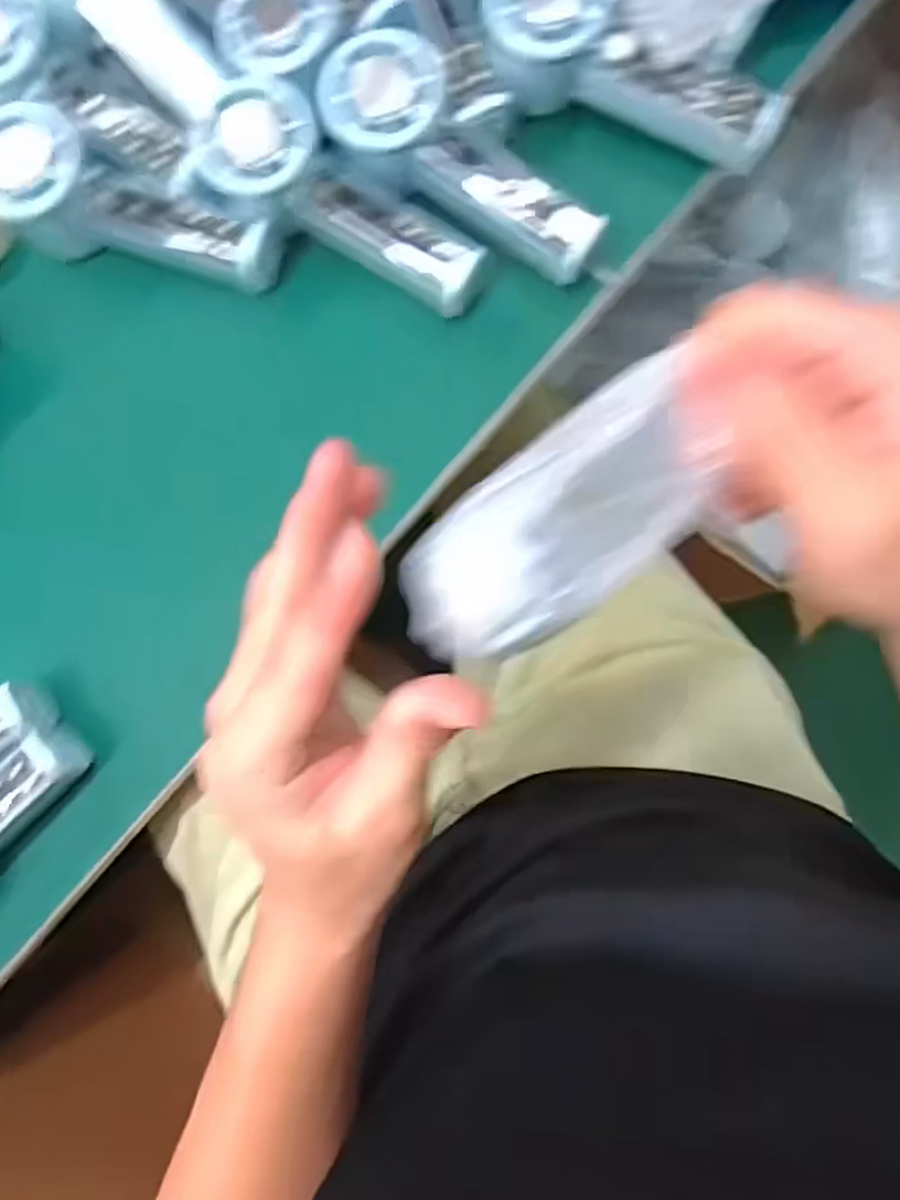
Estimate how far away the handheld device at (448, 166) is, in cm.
40.1
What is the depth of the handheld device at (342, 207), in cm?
41.2
